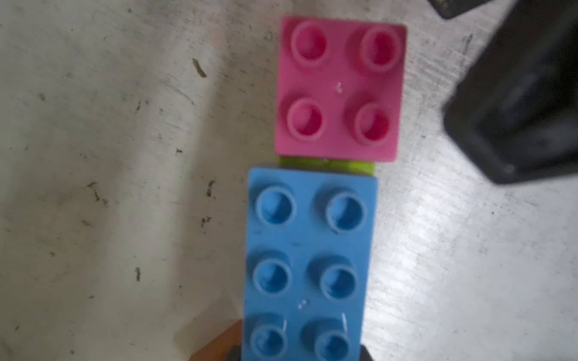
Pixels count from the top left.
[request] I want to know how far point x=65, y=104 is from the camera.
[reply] 13.0 centimeters
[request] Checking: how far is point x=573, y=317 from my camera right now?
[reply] 13.3 centimeters
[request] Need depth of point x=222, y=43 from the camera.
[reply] 12.8 centimeters
